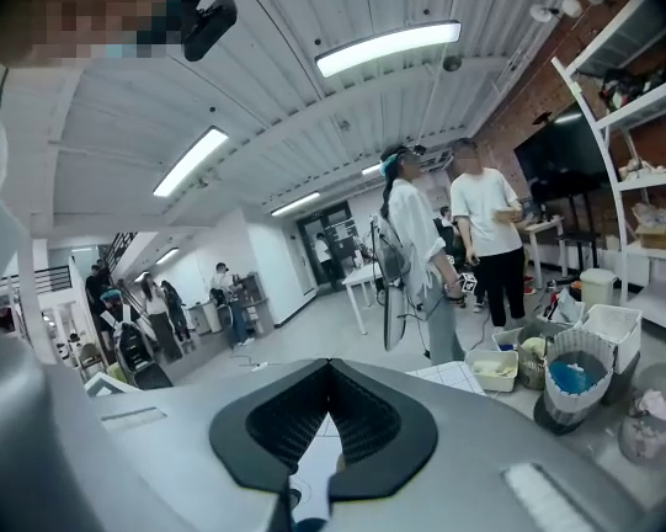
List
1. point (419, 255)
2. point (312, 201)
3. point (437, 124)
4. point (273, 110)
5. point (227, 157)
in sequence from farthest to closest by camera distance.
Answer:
point (312, 201) > point (437, 124) > point (227, 157) > point (273, 110) > point (419, 255)

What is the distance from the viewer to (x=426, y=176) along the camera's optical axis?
4.716 metres

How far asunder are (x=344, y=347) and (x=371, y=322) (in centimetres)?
67.6

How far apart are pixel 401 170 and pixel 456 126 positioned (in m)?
3.785

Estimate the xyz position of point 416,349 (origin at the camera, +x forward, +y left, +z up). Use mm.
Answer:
(1717, -860, -849)

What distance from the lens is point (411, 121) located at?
2656 mm

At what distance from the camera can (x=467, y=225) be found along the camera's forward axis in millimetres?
1254

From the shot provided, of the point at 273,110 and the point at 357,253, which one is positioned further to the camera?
the point at 357,253

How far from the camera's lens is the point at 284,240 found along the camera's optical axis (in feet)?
16.367

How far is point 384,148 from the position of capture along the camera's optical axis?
3.492 meters

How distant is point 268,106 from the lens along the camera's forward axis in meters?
1.666

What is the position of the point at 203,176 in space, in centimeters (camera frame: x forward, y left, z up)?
(239.8, 200.2, 139.9)

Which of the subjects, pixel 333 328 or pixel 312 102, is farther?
pixel 333 328

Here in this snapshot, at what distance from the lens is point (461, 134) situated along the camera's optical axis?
3100 millimetres

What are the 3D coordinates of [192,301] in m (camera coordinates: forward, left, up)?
(4.361, 3.866, -0.951)

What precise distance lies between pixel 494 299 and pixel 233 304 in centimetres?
386.1

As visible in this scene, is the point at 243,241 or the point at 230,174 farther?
the point at 243,241

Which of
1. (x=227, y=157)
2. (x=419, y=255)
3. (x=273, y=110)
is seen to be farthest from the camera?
(x=227, y=157)

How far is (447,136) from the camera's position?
10.476 feet

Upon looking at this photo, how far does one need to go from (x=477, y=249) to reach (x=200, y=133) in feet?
9.918

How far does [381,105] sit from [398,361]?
10.641 feet

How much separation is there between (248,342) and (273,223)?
3006mm

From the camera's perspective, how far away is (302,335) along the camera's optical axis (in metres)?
3.056
